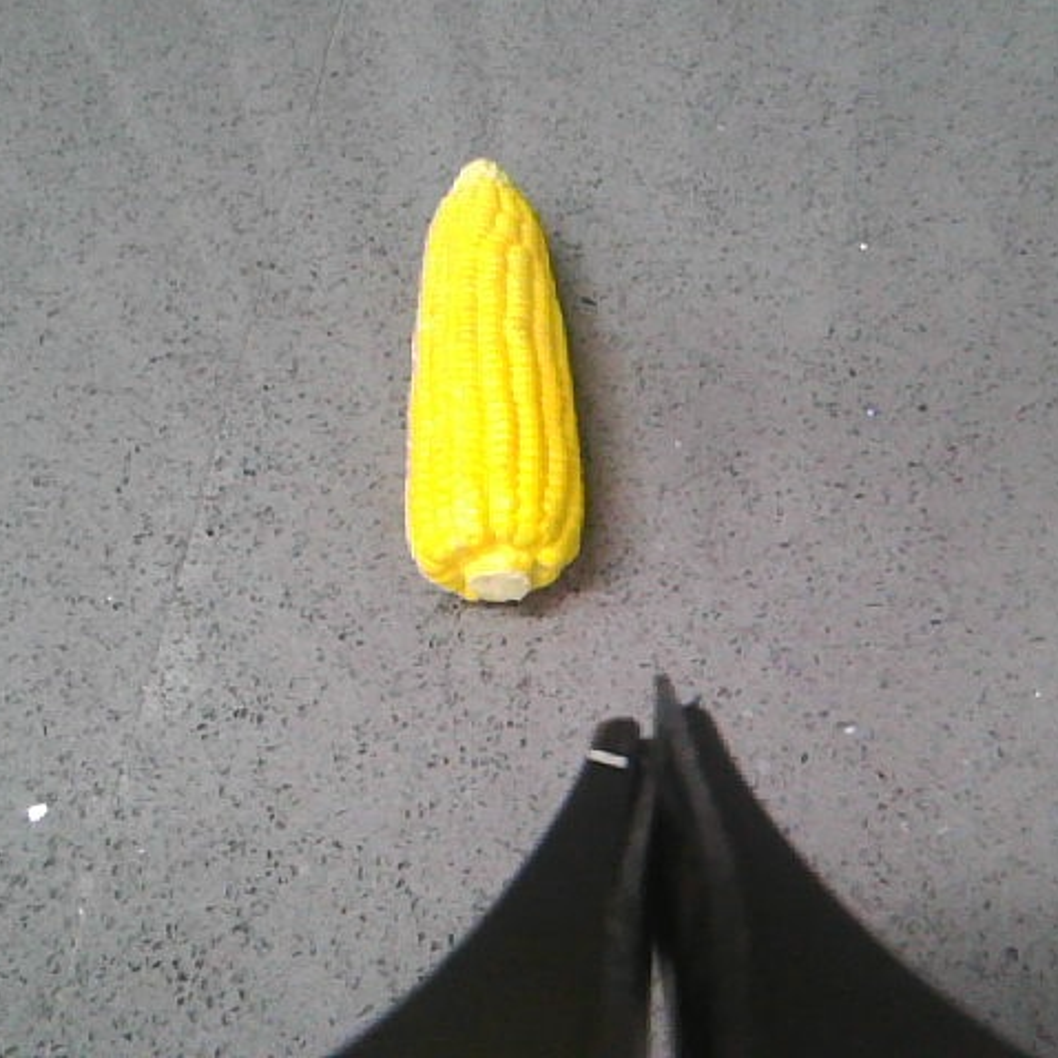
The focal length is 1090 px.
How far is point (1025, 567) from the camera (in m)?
0.328
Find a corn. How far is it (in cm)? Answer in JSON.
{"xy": [496, 461], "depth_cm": 30.5}
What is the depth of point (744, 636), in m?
0.319
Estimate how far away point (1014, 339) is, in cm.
38.1
